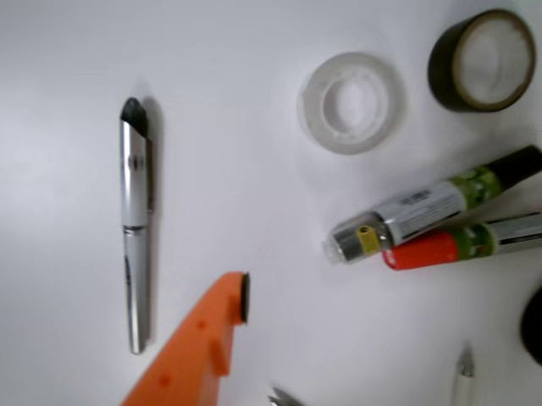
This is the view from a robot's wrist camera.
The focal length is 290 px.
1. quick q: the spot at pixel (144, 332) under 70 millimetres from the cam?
no
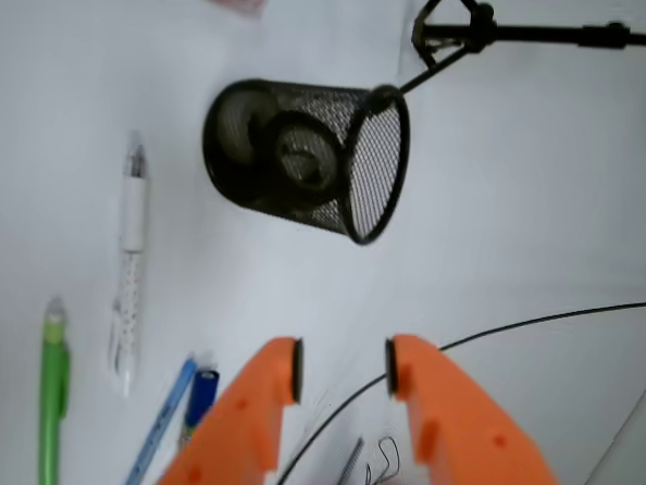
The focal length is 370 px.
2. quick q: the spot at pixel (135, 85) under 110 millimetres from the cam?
no
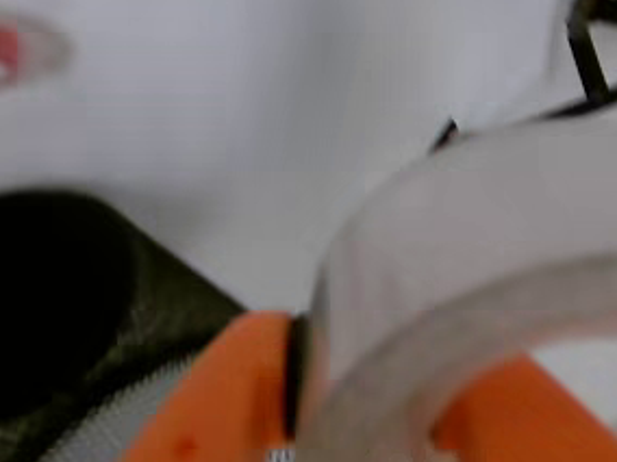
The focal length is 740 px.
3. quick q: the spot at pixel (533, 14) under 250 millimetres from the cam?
no
